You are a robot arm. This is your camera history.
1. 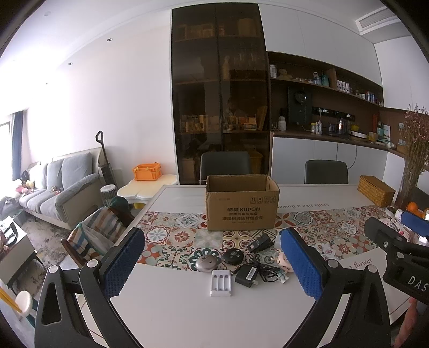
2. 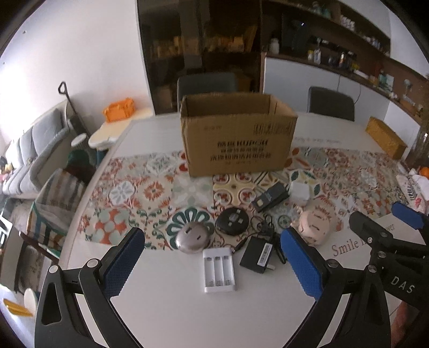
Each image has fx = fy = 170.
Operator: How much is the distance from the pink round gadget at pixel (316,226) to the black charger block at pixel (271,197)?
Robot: Best guess: 4 in.
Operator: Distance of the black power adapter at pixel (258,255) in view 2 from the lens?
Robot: Close to 9 in.
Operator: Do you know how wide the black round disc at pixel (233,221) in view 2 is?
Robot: The black round disc at pixel (233,221) in view 2: about 2 in.
